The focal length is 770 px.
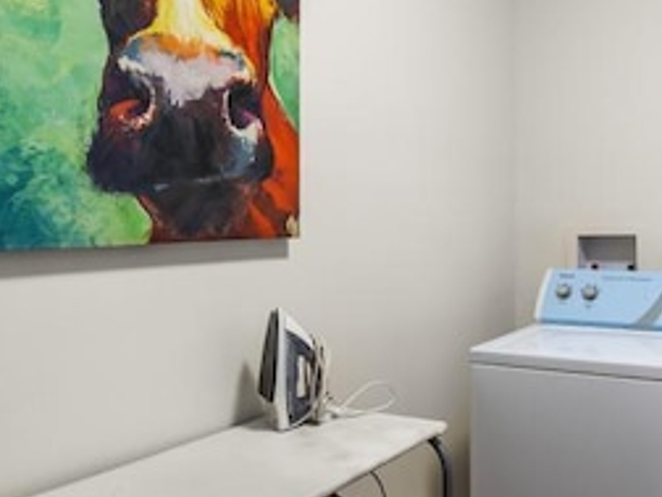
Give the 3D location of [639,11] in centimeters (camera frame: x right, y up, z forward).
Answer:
(103, 79, 243)

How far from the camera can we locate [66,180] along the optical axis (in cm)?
133

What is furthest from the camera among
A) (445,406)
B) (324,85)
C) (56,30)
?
(445,406)

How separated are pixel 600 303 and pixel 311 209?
3.25 feet

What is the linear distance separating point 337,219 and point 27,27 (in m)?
0.87

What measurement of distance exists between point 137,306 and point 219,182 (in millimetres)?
288

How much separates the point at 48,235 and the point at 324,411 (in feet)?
2.18

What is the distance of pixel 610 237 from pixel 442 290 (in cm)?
66

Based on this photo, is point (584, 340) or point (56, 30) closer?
point (56, 30)

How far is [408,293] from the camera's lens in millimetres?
2200

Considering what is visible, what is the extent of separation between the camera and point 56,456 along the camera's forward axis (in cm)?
137

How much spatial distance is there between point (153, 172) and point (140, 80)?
16 cm

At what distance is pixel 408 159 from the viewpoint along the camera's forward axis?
2193mm

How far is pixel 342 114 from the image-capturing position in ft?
6.43

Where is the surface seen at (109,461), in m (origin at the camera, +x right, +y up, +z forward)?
(-0.38, -0.37, 1.44)

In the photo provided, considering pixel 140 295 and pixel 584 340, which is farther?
pixel 584 340

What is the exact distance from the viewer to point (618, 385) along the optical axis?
179cm

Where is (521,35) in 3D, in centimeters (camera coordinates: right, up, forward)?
(70, 77, 272)

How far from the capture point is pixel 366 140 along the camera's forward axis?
2.04m

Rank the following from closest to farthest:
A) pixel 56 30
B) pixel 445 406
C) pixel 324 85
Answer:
1. pixel 56 30
2. pixel 324 85
3. pixel 445 406

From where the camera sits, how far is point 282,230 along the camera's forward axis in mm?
1744

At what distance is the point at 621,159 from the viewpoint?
2.50m

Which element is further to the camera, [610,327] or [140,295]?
[610,327]
